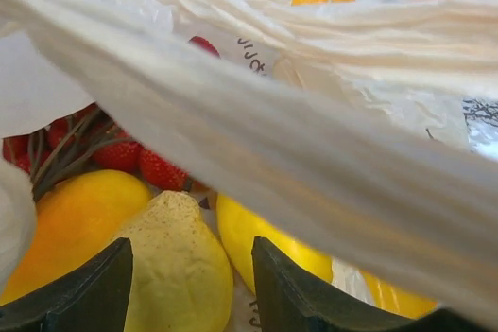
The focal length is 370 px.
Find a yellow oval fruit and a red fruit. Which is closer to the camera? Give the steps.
Yellow oval fruit: at (83, 212), depth ~ 19.3 cm
Red fruit: at (121, 157), depth ~ 21.6 cm
Compare the depths: 19.3 < 21.6
Closer: yellow oval fruit
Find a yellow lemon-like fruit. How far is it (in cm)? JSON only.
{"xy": [181, 286], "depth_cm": 16.4}
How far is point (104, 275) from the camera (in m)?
0.11
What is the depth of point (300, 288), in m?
0.09
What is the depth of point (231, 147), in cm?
13.9
